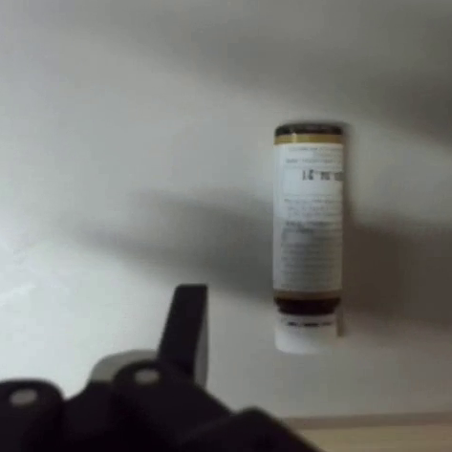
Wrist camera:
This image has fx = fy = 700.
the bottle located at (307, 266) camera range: 25.1 cm.
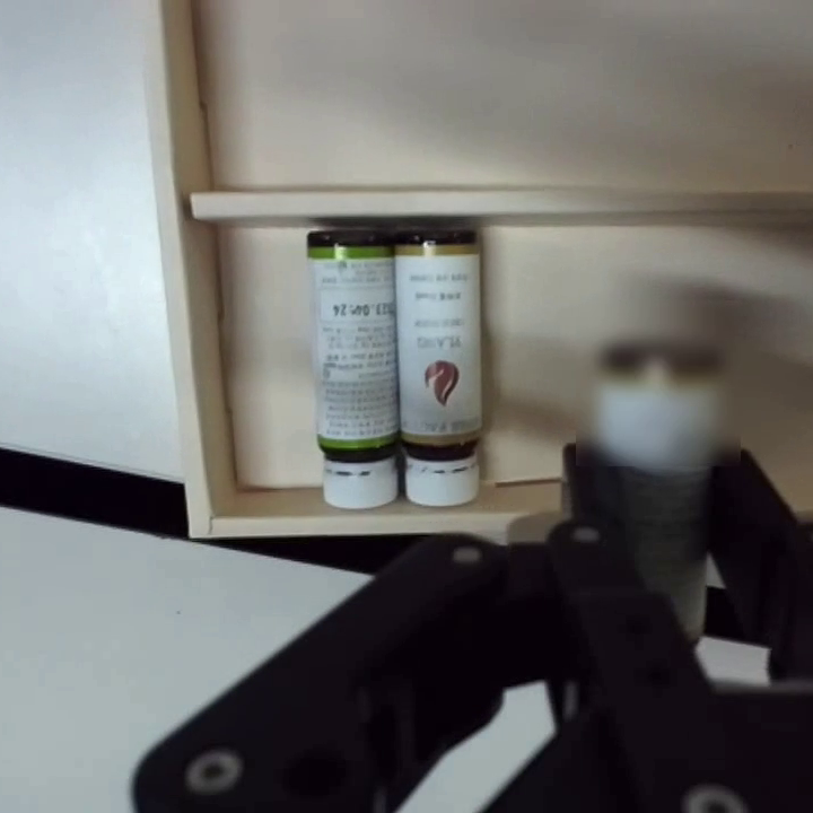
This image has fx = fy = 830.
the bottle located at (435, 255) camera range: 22.2 cm.
